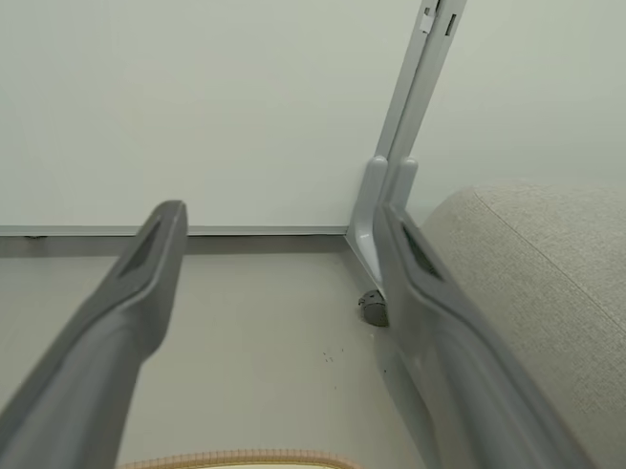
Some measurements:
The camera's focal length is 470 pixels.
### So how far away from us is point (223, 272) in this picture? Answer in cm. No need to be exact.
86 cm

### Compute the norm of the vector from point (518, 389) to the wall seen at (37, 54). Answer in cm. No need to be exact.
69 cm

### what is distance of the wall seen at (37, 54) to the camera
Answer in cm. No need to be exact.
57 cm

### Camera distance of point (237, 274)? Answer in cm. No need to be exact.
87 cm

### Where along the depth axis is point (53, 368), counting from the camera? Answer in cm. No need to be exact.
6 cm

